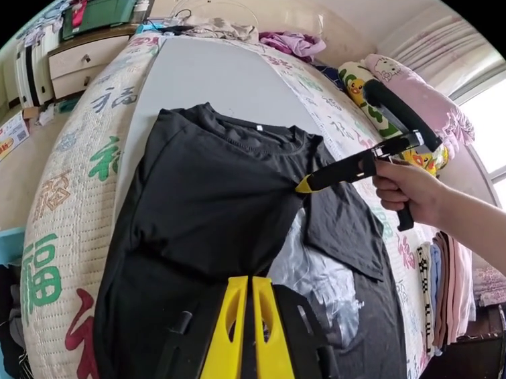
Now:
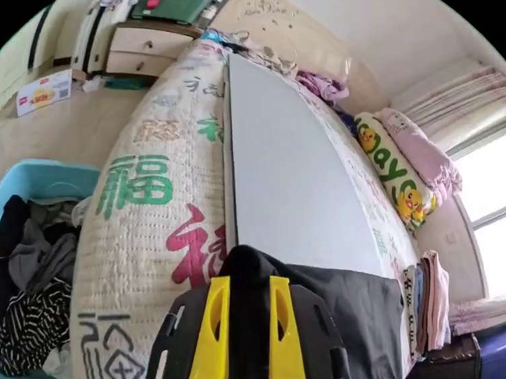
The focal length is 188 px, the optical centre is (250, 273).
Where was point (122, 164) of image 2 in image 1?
[26, 257]
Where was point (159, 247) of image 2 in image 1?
[61, 350]
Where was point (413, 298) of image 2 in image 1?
[430, 282]
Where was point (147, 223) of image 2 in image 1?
[48, 326]
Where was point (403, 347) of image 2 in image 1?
[415, 350]
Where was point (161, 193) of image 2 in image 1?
[52, 288]
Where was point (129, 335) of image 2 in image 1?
out of view
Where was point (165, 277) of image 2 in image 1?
[72, 378]
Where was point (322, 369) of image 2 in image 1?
on the gripper
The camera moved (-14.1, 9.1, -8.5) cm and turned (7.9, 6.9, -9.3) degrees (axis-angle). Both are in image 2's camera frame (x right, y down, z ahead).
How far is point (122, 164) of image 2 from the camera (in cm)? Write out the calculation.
Match in image 1: (26, 257)
Lens distortion: too large to triangulate
Depth ≈ 19.3 cm
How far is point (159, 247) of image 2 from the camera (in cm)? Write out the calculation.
Match in image 1: (61, 350)
Lens distortion: too large to triangulate
Depth ≈ 18.0 cm
